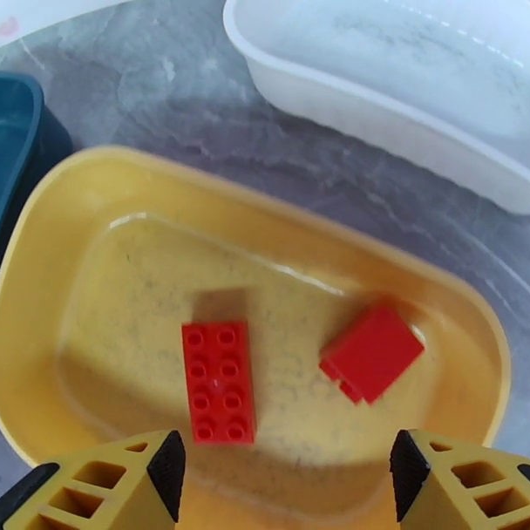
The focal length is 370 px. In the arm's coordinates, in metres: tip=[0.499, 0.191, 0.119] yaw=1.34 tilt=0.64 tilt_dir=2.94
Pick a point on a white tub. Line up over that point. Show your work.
White tub: pixel (479, 91)
Where the gripper would land: (293, 390)
Gap right in the image: about 0.139 m
Gap up in the image: about 0.193 m
Image right, in the arm's axes = (cos(yaw), sin(yaw)) = (cos(1.34), sin(1.34)) = (0.229, 0.973)
Image up, in the arm's axes = (-sin(yaw), cos(yaw)) = (-0.973, 0.229)
Move = gap right * image right + gap up * image up = 0.139 * (0.229, 0.973) + 0.193 * (-0.973, 0.229) = (-0.156, 0.179) m
Goal = tip + move = (0.499, 0.191) + (-0.156, 0.179) = (0.343, 0.370) m
Length of the move = sqrt((-0.156)^2 + 0.179^2) = 0.237 m
Lined up before moving (within 0.02 m)? 0.237 >= 0.02, so no
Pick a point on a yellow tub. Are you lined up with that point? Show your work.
Yellow tub: pixel (131, 245)
Where the gripper would land: (293, 390)
Gap right in the image: about -0.094 m
Gap up in the image: about 0.080 m
Image right, in the arm's axes = (cos(yaw), sin(yaw)) = (cos(1.34), sin(1.34)) = (0.229, 0.973)
Image up, in the arm's axes = (-sin(yaw), cos(yaw)) = (-0.973, 0.229)
Move = gap right * image right + gap up * image up = -0.094 * (0.229, 0.973) + 0.080 * (-0.973, 0.229) = (-0.099, -0.073) m
Goal = tip + move = (0.499, 0.191) + (-0.099, -0.073) = (0.400, 0.118) m
Length of the move = sqrt((-0.099)^2 + (-0.073)^2) = 0.123 m
Lined up (within 0.02 m)? 0.123 >= 0.02, so no
